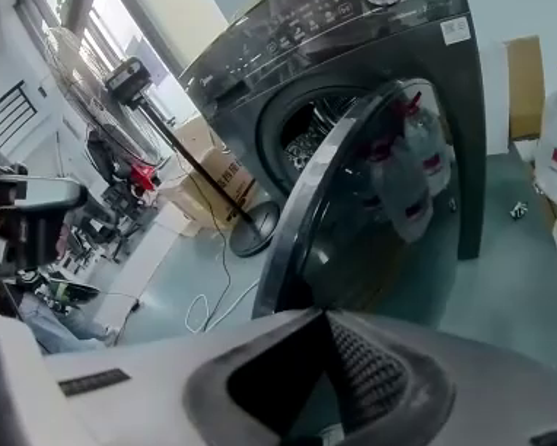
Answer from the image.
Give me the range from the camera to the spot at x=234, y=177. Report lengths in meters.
About 1.597 m.
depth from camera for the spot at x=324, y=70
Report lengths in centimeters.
About 29.5 cm.
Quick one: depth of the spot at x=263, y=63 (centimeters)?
About 32.9 cm.
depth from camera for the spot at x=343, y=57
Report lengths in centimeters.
About 26.4 cm.
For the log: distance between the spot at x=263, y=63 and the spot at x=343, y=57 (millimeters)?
About 144 mm.
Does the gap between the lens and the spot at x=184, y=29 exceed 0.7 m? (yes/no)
Yes.
